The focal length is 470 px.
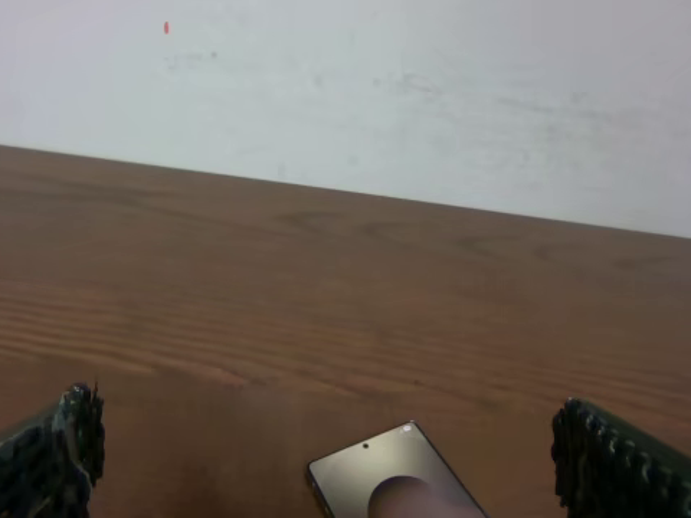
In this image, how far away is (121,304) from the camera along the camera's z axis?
36.6 centimetres

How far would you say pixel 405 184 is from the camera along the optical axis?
62.6cm

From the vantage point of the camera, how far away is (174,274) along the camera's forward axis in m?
0.41

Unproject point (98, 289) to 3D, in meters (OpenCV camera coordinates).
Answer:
(-0.201, 0.025, 0.375)

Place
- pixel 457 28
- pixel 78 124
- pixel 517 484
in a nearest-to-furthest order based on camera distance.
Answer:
pixel 517 484 → pixel 457 28 → pixel 78 124

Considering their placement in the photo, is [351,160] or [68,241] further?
[351,160]

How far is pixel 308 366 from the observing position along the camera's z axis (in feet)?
1.11

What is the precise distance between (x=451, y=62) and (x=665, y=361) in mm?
384

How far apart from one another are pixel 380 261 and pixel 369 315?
3.75 inches

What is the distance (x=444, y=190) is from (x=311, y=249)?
238 mm

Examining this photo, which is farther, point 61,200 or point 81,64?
point 81,64

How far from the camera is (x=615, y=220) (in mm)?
658

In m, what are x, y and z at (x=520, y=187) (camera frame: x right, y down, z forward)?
(0.234, -0.096, 0.630)

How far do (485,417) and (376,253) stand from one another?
0.709ft

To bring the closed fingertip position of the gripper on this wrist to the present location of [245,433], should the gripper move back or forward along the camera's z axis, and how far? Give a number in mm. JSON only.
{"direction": "forward", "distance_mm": 188}

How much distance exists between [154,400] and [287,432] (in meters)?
0.09

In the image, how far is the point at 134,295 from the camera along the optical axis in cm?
37.7

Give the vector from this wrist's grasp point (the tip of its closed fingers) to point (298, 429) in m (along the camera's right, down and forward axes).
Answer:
(-0.027, 0.073, 0.197)

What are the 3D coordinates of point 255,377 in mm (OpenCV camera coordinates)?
(-62, 82, 323)

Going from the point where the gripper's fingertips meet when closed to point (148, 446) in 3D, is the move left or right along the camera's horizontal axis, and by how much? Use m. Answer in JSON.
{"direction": "left", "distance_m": 0.111}

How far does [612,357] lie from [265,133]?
45.0cm

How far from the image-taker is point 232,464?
26.5cm

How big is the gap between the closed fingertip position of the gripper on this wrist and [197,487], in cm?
19.4

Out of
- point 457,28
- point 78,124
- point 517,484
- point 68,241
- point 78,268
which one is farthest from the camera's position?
point 78,124

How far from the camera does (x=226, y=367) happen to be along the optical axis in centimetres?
32.6

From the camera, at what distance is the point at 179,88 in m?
0.56

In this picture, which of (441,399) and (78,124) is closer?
(441,399)
